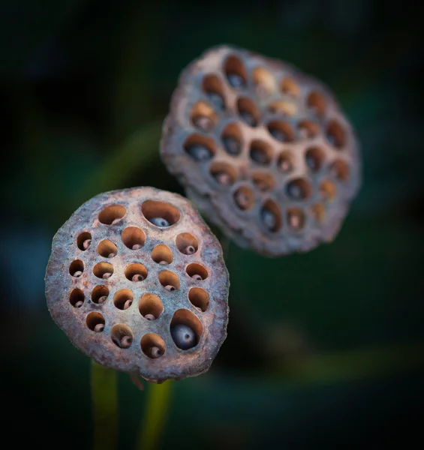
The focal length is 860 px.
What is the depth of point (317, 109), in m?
0.41
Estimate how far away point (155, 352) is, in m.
0.30
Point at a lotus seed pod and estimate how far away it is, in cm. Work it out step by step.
Pixel: (261, 150)
Edge pixels: (190, 64), (333, 237)
Size in pixels = √((333 - 190)² + (237 - 64)²) = 224 px
Actual size ≈ 10.0 cm
Depth = focal length × actual size / size in pixels = 860 × 10.0 / 224 = 38.4 cm
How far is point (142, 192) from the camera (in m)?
0.32
